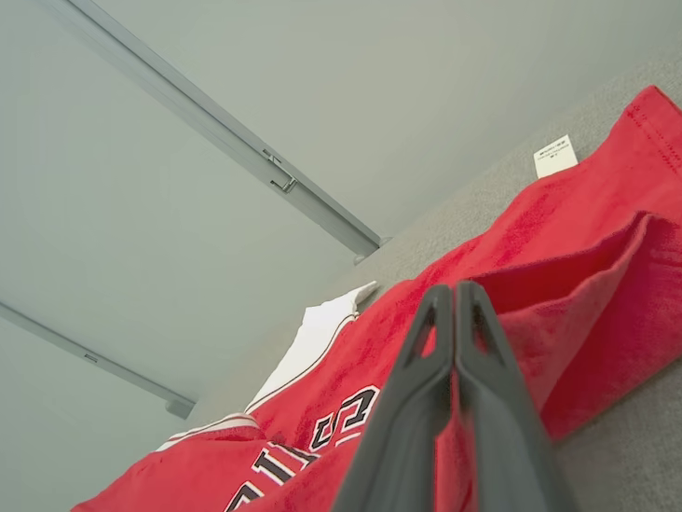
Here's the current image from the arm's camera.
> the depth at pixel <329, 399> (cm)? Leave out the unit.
30.1
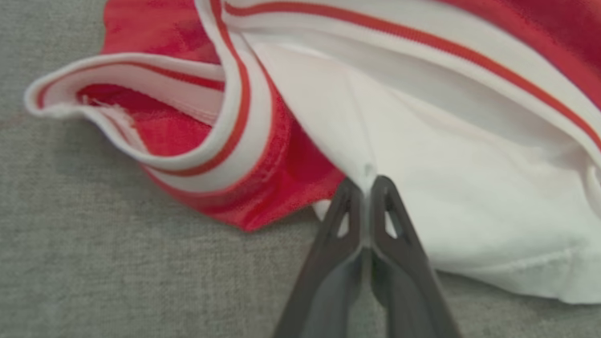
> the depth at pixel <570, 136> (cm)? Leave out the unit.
12.2
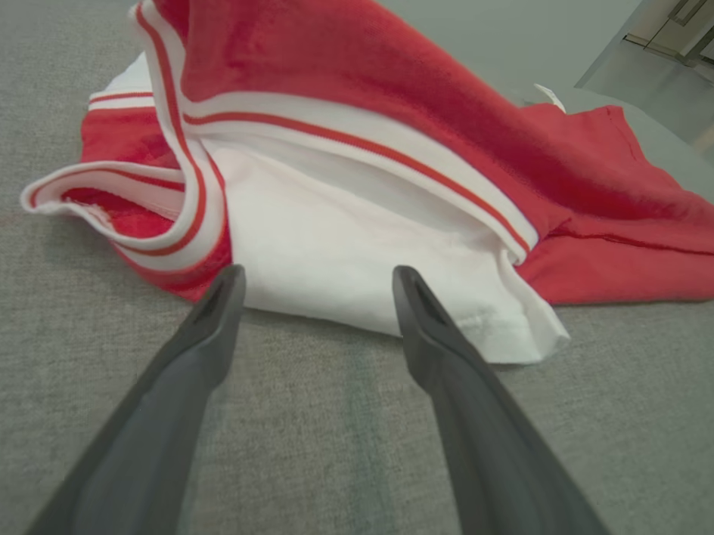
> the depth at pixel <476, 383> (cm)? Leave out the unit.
7.3
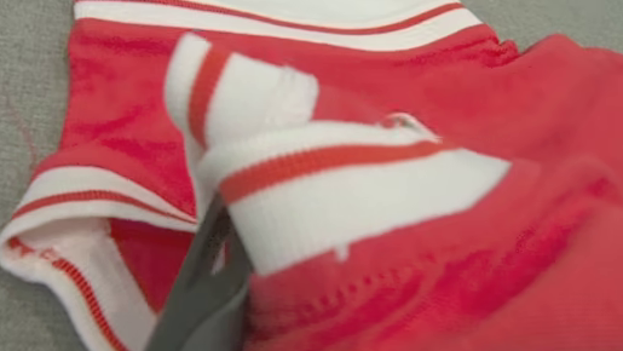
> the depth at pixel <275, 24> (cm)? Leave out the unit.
18.8
